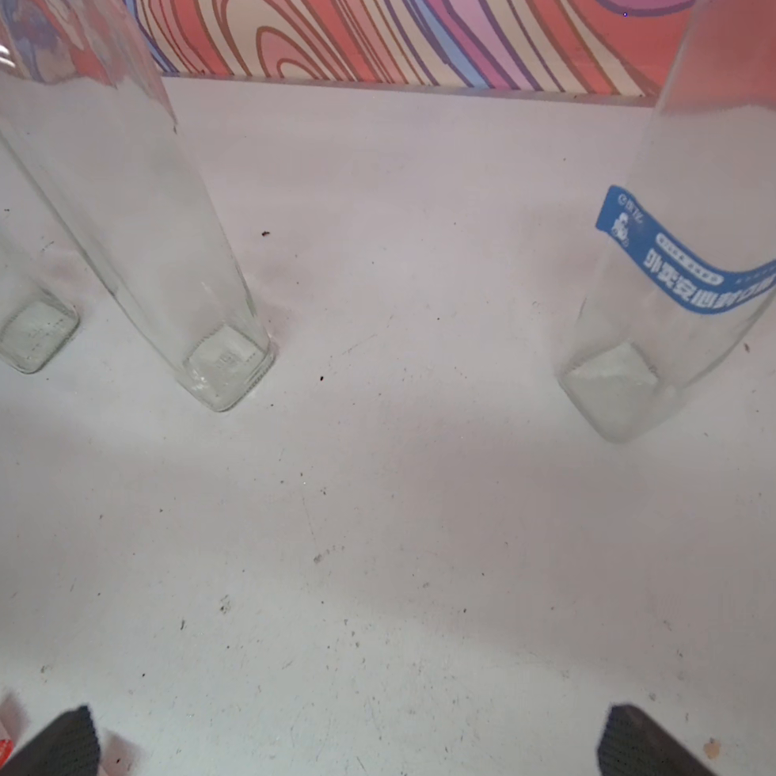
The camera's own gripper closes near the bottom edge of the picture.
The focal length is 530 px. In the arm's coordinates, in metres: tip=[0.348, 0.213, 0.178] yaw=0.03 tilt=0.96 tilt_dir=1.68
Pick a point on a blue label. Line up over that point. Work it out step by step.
Blue label: pixel (695, 265)
Going straight down, the gripper lands at: (397, 741)
Offset right in the image ≈ 0.113 m
Offset up in the image ≈ 0.134 m
Image right, in the arm's axes = (cos(yaw), sin(yaw)) = (cos(0.03), sin(0.03)) = (1.000, 0.030)
Image up, in the arm's axes = (-sin(yaw), cos(yaw)) = (-0.030, 1.000)
Move = offset right × image right + offset up × image up = 0.113 × (1.000, 0.030) + 0.134 × (-0.030, 1.000) = (0.109, 0.137) m
Goal = tip + move = (0.348, 0.213) + (0.109, 0.137) = (0.457, 0.350) m
Distance to move = √(0.109² + 0.137²) = 0.175 m
Lined up before moving (within 0.02 m)? 0.175 ≥ 0.02, so no
